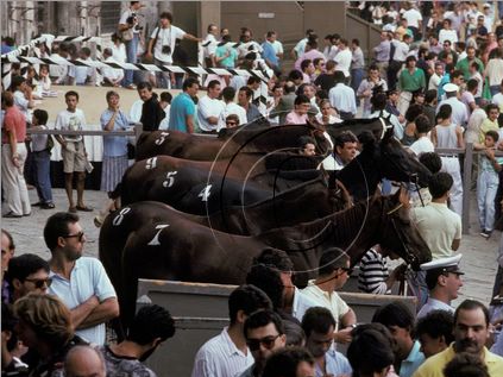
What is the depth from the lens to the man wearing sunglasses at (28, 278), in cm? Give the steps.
Edge pixels: (12, 257), (12, 303)
True size across the view ≈ 28.2 cm
Apparent size = 303 - 257 = 46 px
Focal length ≈ 1650 px
Depth = focal length · true size / apparent size = 1650 · 28.2 / 46 = 1011.5 cm
